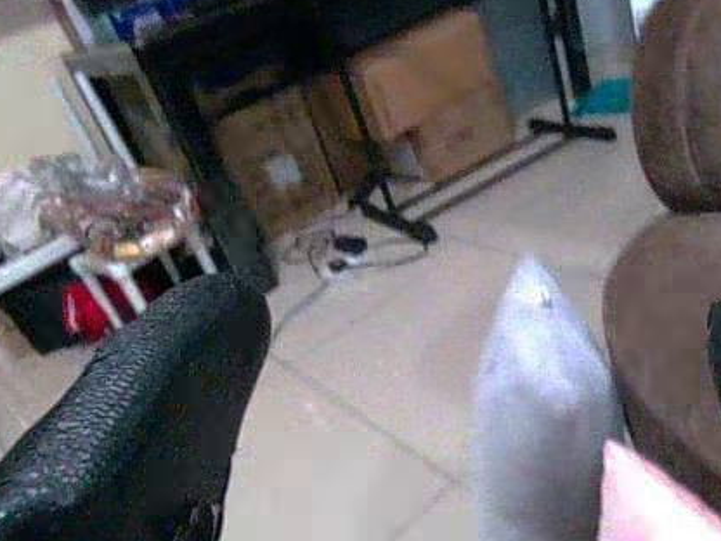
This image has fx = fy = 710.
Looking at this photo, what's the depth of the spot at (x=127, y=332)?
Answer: roughly 8.3 cm
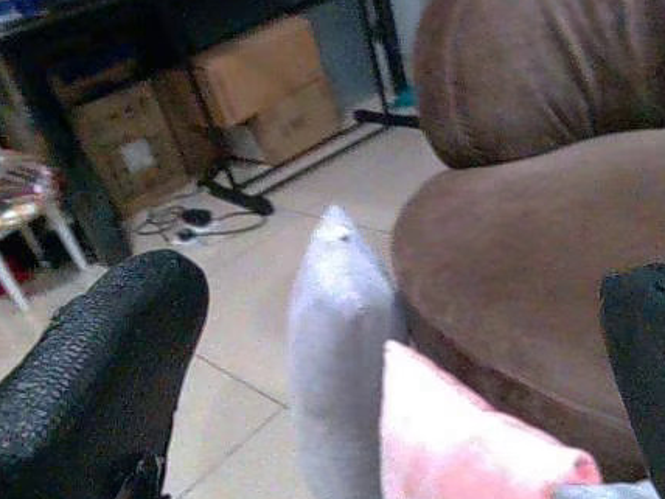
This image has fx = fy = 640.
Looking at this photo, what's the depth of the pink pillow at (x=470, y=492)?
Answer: roughly 52.5 cm
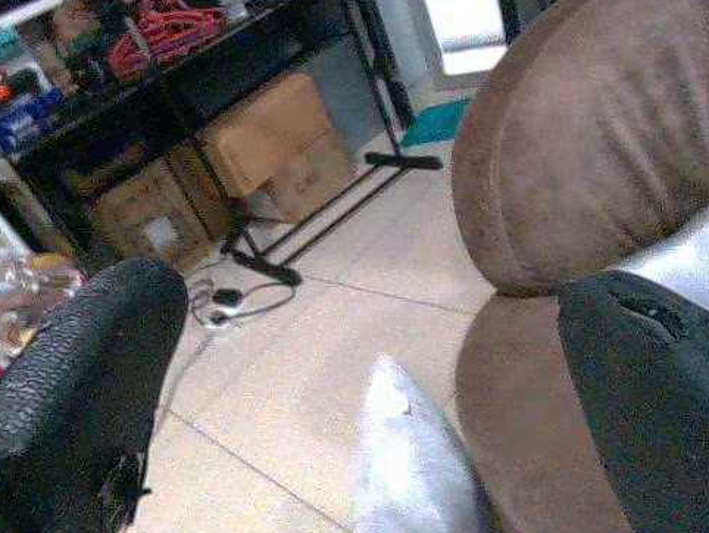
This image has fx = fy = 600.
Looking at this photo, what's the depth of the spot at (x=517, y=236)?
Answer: roughly 74.7 cm
